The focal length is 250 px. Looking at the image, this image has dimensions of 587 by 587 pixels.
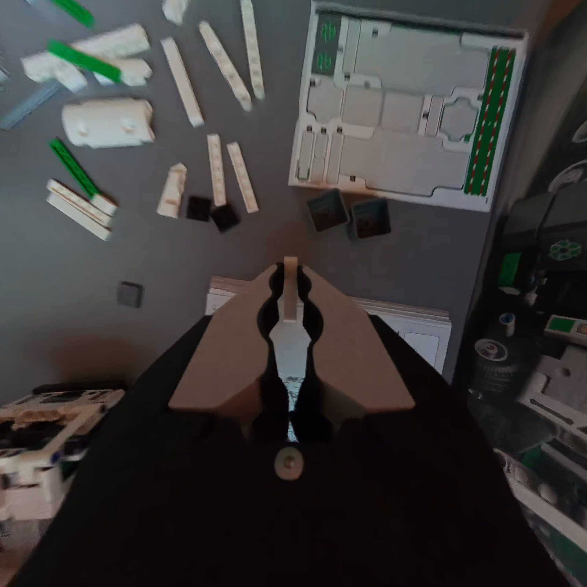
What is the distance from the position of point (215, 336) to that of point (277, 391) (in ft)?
0.377

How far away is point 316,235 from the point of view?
18.1 cm

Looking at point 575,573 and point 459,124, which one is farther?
point 459,124

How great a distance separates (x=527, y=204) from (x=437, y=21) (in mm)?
138

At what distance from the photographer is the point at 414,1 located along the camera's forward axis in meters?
0.165

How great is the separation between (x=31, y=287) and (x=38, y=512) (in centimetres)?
15.1

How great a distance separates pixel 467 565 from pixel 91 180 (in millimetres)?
258

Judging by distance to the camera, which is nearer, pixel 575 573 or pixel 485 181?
pixel 575 573

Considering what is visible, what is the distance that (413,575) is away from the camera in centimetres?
3.7

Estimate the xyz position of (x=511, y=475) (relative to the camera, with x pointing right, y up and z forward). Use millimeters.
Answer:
(114, -95, 128)

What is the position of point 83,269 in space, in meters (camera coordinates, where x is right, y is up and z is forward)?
(-0.158, 0.018, 0.186)

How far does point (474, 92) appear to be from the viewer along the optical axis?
6.64 inches

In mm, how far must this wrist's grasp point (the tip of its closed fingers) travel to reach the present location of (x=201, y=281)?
76

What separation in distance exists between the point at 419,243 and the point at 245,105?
15.6 centimetres

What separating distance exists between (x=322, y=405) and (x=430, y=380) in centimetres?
3.2

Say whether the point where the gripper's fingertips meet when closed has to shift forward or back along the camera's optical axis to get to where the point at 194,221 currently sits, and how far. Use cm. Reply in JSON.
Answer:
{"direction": "forward", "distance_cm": 2.9}

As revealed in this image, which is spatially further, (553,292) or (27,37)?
(27,37)

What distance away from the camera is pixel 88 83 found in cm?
17.5

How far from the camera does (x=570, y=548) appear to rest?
0.100 meters

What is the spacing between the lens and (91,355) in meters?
0.191

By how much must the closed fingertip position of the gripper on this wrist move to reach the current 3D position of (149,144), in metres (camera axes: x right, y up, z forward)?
(-0.103, 0.092, 0.025)

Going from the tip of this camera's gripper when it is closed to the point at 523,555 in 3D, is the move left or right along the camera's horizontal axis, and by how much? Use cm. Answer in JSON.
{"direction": "right", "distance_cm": 3.9}

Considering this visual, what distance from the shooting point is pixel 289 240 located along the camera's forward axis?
0.596ft

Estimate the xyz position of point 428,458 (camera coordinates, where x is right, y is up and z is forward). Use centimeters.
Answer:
(2.9, -3.6, 5.3)

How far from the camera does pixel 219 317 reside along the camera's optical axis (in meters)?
0.094
